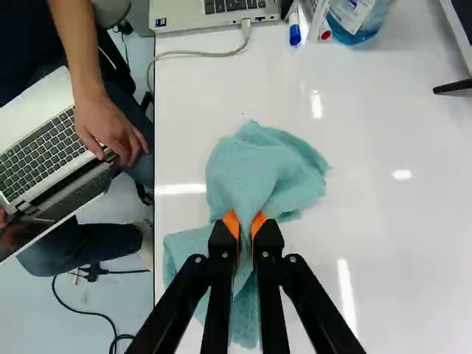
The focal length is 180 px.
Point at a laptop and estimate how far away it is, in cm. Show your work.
Position in the image: (169, 15)
Opposite edges: (149, 16), (280, 16)
Apparent size = 280 − 149 = 131 px
Actual size ≈ 21.8 cm
Depth = focal length × actual size ÷ apparent size = 180 × 21.8 ÷ 131 = 30.0 cm
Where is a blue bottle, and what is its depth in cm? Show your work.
Position in the image: (355, 20)
Opposite edges: (328, 22), (383, 22)
Apparent size = 383 − 328 = 55 px
Actual size ≈ 7.7 cm
Depth = focal length × actual size ÷ apparent size = 180 × 7.7 ÷ 55 = 25.2 cm
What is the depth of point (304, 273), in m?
0.112
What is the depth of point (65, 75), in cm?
38.7
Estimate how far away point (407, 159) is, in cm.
25.0
